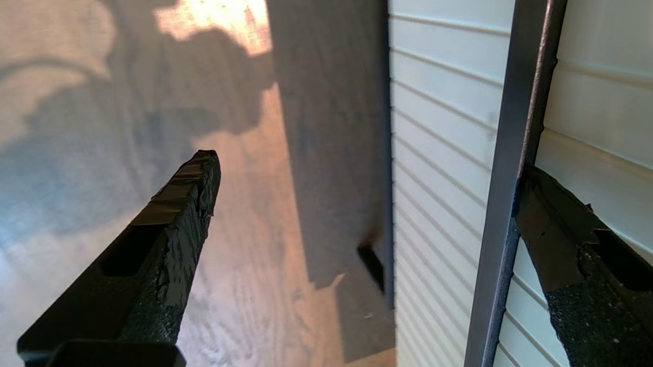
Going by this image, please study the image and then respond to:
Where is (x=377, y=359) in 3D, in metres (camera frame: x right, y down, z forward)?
(0.082, 0.284, 0.590)

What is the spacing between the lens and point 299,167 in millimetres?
395

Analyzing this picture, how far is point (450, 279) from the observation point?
0.835 ft

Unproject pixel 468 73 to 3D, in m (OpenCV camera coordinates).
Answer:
(0.073, -0.057, 0.191)

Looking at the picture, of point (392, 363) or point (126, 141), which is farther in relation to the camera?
point (392, 363)

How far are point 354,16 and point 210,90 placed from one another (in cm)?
14.7

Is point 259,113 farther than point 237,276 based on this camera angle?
No

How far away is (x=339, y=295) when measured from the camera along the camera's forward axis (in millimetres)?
500

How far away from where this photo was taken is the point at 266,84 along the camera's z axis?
1.135ft

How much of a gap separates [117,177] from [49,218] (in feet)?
0.249

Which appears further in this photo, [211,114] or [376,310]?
[376,310]

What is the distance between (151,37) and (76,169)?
140 millimetres

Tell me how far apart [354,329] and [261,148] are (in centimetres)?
31.8

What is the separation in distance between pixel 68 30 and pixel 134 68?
51 mm

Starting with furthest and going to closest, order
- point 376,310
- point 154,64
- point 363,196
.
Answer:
point 376,310
point 363,196
point 154,64

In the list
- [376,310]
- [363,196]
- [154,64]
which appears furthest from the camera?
[376,310]

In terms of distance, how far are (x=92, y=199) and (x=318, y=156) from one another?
22.2 centimetres

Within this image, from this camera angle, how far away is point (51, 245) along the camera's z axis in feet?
1.184

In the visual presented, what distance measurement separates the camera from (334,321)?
1.705 ft

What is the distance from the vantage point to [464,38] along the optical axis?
7.40 inches

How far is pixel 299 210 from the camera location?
16.51 inches

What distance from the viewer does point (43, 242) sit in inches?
14.06

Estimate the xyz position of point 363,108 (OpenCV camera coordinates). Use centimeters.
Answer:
(3.8, -7.7, 38.3)
